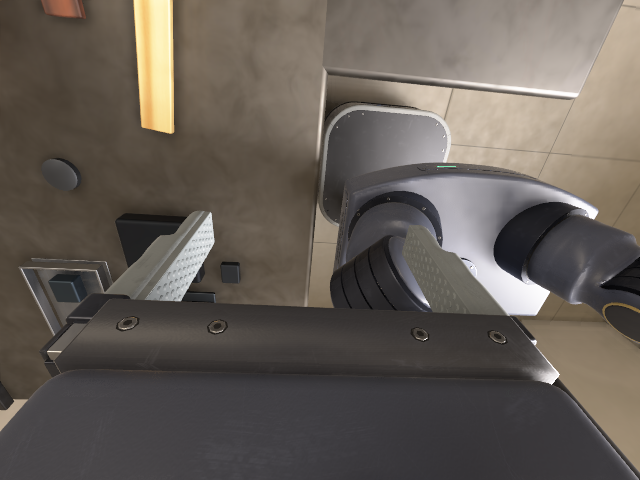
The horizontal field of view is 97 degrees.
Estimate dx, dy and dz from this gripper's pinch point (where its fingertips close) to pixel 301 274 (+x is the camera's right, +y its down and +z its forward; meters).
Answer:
(-0.038, 0.084, 0.491)

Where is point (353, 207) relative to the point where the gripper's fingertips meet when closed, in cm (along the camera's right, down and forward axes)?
(6.3, -5.2, 32.5)

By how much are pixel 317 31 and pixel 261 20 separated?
8.5cm

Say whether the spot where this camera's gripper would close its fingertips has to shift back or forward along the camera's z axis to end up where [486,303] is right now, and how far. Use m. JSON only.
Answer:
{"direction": "back", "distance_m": 0.059}

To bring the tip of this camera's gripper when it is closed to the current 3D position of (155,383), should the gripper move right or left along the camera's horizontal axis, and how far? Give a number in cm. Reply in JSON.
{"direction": "left", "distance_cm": 2.7}

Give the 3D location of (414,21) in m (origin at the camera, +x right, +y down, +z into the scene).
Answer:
(0.145, -0.336, 0.435)

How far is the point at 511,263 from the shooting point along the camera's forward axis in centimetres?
51.8

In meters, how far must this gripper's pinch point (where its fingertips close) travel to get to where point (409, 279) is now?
0.176

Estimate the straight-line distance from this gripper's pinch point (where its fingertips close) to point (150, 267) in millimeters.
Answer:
84

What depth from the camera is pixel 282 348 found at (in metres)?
0.065

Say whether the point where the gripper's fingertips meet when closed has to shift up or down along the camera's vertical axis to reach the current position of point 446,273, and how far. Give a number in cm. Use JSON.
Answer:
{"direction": "down", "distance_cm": 1.8}

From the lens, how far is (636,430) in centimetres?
127.5

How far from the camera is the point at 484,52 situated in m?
0.460

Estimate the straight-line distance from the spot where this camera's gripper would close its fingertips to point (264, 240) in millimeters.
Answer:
458

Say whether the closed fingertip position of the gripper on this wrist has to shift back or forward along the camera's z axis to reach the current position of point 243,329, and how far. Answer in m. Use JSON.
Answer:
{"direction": "back", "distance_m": 0.095}

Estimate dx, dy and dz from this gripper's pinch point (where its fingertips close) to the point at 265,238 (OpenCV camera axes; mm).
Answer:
(-112, 1, 441)

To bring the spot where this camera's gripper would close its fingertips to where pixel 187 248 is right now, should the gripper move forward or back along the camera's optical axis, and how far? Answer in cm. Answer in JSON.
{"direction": "back", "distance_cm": 3.9}

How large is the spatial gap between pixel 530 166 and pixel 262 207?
1.411 m

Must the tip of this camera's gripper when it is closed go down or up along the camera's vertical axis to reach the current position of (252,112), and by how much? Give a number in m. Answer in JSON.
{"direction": "up", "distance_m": 0.215}

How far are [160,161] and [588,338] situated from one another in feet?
8.039
